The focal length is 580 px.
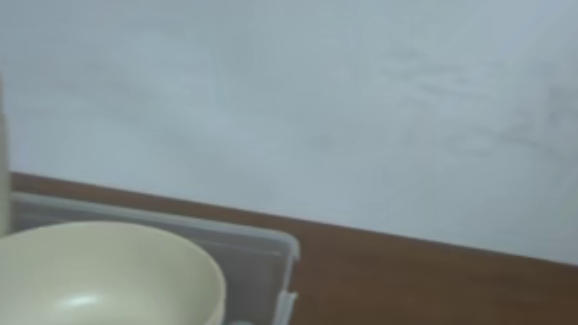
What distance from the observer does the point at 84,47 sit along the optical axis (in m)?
0.67

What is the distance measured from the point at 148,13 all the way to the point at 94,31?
2.67 inches

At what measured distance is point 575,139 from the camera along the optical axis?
58.9 centimetres

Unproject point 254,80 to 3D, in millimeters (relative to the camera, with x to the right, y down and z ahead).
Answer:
(-37, -88, 643)

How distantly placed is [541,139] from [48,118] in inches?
22.36

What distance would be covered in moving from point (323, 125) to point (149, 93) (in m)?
0.20

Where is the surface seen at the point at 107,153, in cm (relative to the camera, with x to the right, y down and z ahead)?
(-21.9, -1.0, 71.3)

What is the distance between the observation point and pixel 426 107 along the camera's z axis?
2.012 ft

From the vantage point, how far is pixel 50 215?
1.476 feet

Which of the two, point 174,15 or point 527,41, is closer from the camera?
point 527,41

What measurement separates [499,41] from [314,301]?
0.32 metres

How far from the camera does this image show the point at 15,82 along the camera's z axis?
703 mm

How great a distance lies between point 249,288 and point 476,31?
34.3cm

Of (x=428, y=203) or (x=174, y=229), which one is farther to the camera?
(x=428, y=203)

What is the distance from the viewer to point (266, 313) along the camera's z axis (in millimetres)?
446

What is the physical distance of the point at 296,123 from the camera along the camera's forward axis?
650 mm

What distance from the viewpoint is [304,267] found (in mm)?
584

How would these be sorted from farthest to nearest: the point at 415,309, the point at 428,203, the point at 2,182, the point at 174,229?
1. the point at 428,203
2. the point at 415,309
3. the point at 174,229
4. the point at 2,182

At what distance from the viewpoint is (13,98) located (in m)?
0.71

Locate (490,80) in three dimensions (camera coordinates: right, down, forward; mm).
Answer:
(208, -83, 589)

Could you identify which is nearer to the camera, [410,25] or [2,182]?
[2,182]

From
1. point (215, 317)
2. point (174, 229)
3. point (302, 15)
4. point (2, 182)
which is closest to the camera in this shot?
point (215, 317)

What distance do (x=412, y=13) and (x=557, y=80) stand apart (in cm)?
16.2
